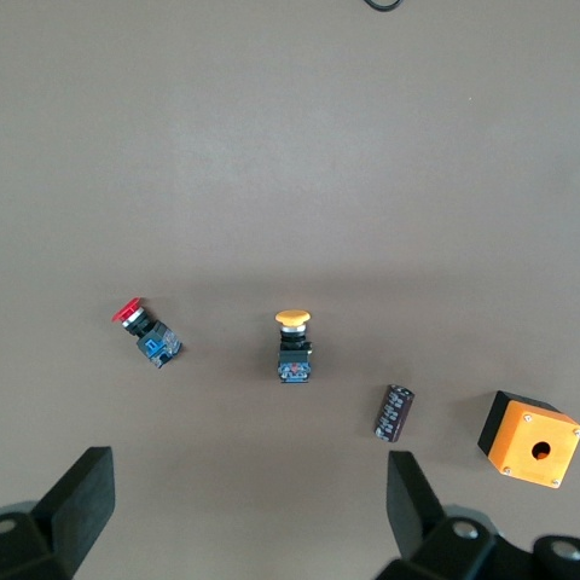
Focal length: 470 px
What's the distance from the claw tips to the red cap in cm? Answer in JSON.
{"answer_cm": 38.5}
